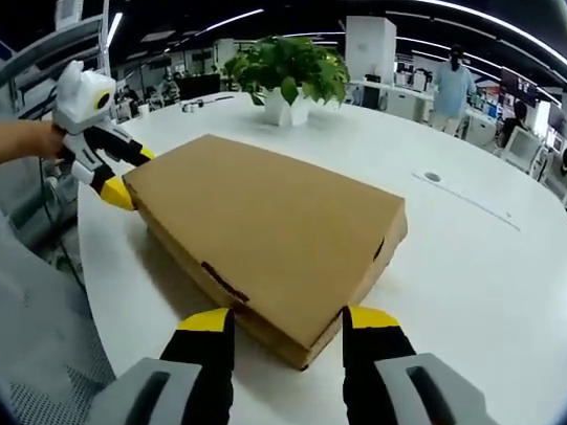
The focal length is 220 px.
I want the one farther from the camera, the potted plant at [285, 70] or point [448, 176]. potted plant at [285, 70]
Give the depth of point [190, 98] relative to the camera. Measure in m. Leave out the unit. 2.506
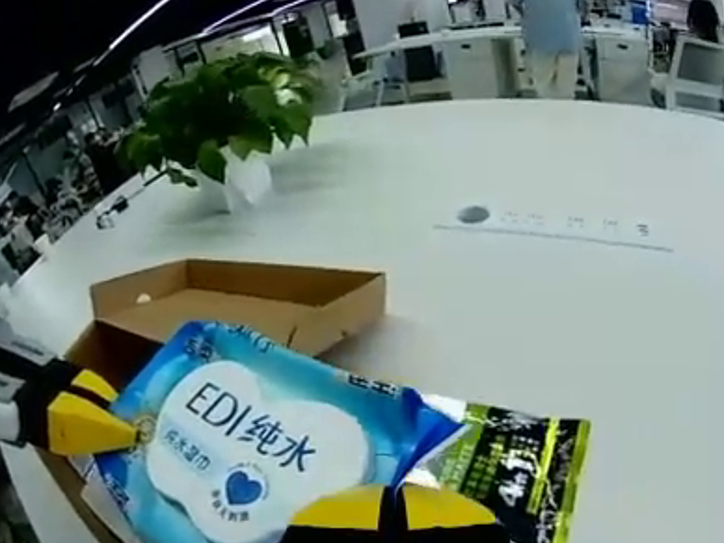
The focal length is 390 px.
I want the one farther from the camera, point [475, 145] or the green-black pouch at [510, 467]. point [475, 145]
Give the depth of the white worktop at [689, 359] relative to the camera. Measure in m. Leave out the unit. 0.231
